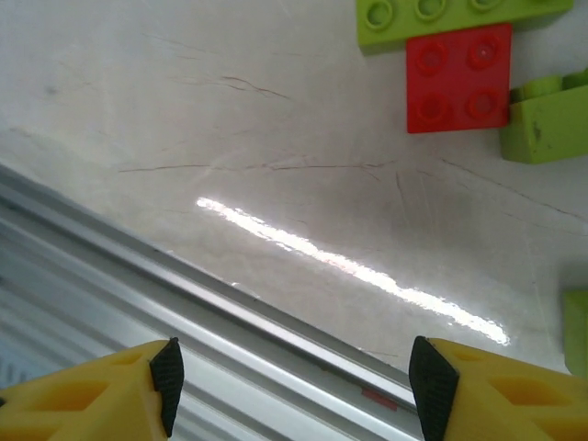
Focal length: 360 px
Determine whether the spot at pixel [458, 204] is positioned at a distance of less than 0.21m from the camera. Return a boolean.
true
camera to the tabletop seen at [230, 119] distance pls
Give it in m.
0.164m
